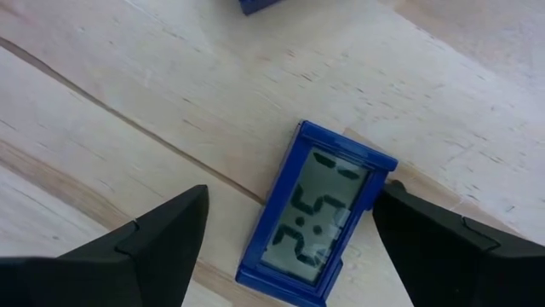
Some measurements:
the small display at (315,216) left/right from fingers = 0.6 centimetres to the right.
